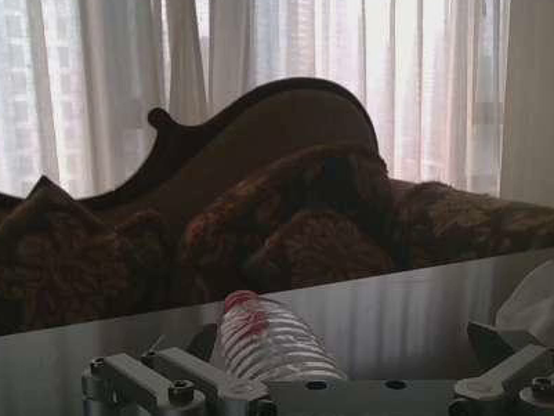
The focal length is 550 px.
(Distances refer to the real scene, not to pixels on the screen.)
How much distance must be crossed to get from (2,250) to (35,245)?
67 mm

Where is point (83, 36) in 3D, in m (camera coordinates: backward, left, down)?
(-2.082, 0.723, -0.645)

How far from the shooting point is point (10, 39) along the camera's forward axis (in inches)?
78.32

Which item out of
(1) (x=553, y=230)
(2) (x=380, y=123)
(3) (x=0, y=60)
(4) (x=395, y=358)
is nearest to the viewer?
(4) (x=395, y=358)

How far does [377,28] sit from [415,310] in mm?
2373

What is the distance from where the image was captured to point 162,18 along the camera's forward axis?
7.246 feet

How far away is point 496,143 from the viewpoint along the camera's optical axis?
10.015 ft

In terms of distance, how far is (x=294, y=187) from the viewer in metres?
1.591

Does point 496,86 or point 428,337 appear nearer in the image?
point 428,337

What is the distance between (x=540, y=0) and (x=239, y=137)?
4.676 ft

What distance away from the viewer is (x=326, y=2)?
248.9 centimetres

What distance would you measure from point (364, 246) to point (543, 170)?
1.172 meters

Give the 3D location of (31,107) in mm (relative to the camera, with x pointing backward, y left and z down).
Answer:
(-2051, 901, -372)

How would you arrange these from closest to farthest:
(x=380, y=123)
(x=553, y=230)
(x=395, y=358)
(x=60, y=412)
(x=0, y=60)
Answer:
(x=60, y=412) → (x=395, y=358) → (x=553, y=230) → (x=0, y=60) → (x=380, y=123)

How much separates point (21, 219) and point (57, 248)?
0.115m

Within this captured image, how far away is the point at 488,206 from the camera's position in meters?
1.440

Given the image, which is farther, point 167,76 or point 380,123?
point 380,123

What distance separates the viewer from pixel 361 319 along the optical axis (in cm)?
45.8

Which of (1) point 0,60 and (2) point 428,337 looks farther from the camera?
(1) point 0,60

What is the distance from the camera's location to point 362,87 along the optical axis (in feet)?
8.597

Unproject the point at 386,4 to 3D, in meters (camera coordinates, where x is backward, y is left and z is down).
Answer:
(-2.609, -0.533, -0.993)

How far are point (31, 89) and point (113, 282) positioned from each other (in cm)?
110.0

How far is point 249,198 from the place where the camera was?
156.6 centimetres
